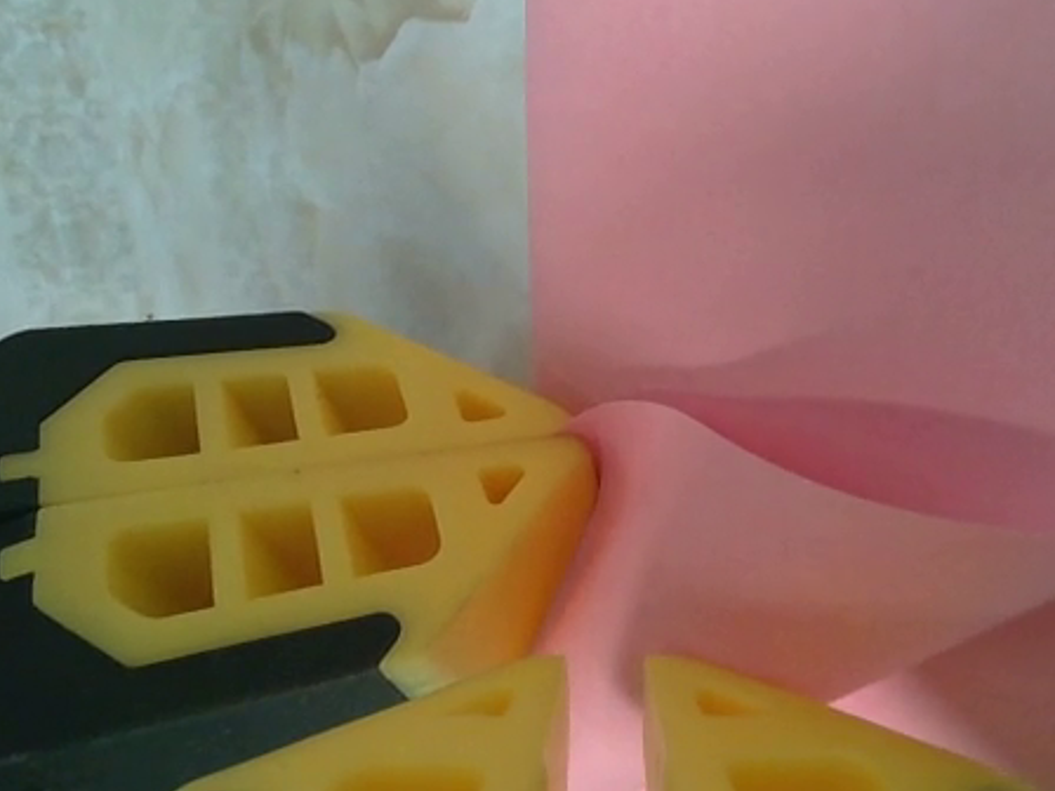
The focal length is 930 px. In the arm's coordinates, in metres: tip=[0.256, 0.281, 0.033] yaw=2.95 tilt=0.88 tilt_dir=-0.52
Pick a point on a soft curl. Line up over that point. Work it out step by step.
Soft curl: pixel (910, 481)
Where the gripper would land: (635, 686)
Error right in the picture: about 0.018 m
Error up in the picture: about 0.022 m
Picture right, in the arm's axes = (cos(yaw), sin(yaw)) = (cos(2.95), sin(2.95)) = (-0.982, 0.190)
Picture up, in the arm's axes = (-sin(yaw), cos(yaw)) = (-0.190, -0.982)
Move = error right * picture right + error up * picture up = 0.018 * (-0.982, 0.190) + 0.022 * (-0.190, -0.982) = (-0.022, -0.018) m
Goal = tip + move = (0.256, 0.281) + (-0.022, -0.018) = (0.234, 0.263) m
Length of the move = sqrt((-0.022)^2 + (-0.018)^2) = 0.028 m
Lined up to begin with (within 0.02 m)? 0.028 >= 0.02, so no
